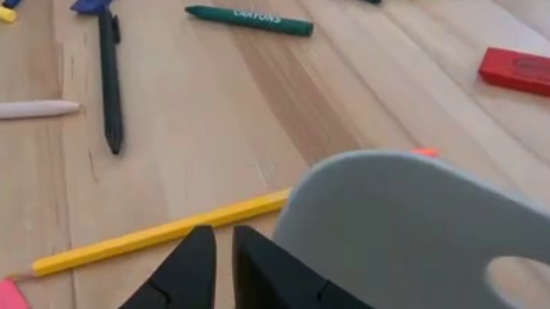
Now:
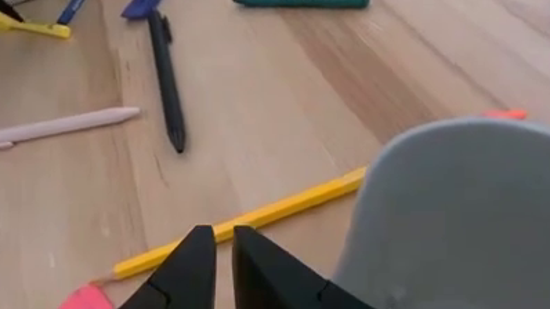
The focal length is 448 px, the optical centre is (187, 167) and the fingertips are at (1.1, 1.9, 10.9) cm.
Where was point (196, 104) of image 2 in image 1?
[137, 107]
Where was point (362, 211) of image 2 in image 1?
[285, 227]
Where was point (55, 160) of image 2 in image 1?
out of view
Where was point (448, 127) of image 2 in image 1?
[370, 157]
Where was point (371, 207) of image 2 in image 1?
[293, 224]
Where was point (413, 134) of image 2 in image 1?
[339, 159]
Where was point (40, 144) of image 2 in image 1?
out of view
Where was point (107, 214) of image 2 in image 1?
[31, 208]
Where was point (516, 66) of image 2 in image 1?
[432, 110]
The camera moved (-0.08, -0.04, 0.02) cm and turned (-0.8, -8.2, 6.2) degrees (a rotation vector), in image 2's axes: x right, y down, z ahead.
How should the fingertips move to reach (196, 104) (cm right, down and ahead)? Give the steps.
Same point in image 1: (137, 107)
Lens distortion: small
Corrected for the turn = (137, 107) rotated by (0.8, 8.2, -6.2) degrees = (195, 103)
Shift in x = 195 - 196 = -1 px, too small to triangulate
Estimated depth ≈ 25.5 cm
Right of the camera = (x - centre x) · depth / focal length = (196 - 187) · 25.5 / 448 = 0.5 cm
Down from the camera = (y - centre y) · depth / focal length = (104 - 167) · 25.5 / 448 = -3.6 cm
From the fingertips = (right, down, depth) - fingertips = (0.5, -3.6, 25.5) - (1.1, 1.9, 10.9) = (-0.6, -5.5, 14.6) cm
Between the fingers? no
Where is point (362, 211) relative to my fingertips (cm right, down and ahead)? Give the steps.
Same point in image 1: (285, 227)
Lens distortion: small
Corrected for the turn = (285, 227) rotated by (0.8, 8.2, -6.2) degrees = (360, 208)
Shift in y = 208 - 211 = -3 px, too small to triangulate
Estimated depth ≈ 10.2 cm
Right of the camera = (x - centre x) · depth / focal length = (362 - 187) · 10.2 / 448 = 4.0 cm
Down from the camera = (y - centre y) · depth / focal length = (211 - 167) · 10.2 / 448 = 1.0 cm
From the fingertips = (right, down, depth) - fingertips = (4.0, 1.0, 10.2) - (1.1, 1.9, 10.9) = (2.9, -0.9, -0.7) cm
Between the fingers? maybe
